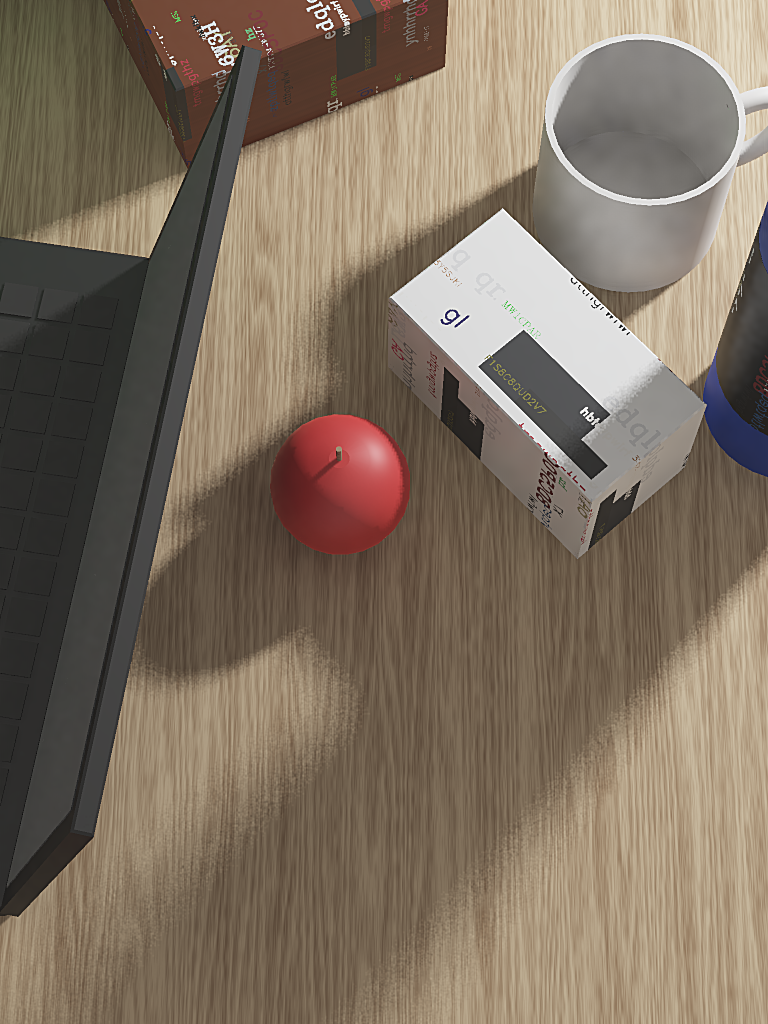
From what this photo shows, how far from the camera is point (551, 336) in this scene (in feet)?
2.897

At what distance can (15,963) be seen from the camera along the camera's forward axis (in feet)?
2.789

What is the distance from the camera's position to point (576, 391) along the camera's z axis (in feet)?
2.865

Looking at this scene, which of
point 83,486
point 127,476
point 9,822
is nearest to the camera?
point 127,476

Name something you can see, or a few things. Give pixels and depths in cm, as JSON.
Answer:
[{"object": "box", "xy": [541, 382], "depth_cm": 87.5}]

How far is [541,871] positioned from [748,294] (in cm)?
25.7

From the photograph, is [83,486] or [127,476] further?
[83,486]

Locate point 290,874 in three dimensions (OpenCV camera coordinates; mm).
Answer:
(-40, 153, 864)

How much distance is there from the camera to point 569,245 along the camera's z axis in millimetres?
951

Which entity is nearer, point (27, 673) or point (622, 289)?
point (27, 673)

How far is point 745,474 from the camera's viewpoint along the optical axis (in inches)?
36.78

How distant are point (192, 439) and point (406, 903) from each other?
0.771ft

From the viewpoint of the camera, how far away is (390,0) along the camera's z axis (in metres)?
0.950

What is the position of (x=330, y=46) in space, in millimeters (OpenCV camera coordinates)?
(-25, -218, 955)

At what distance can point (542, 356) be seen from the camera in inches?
34.63

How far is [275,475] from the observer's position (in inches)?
34.98

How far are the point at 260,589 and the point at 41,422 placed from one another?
0.416 ft
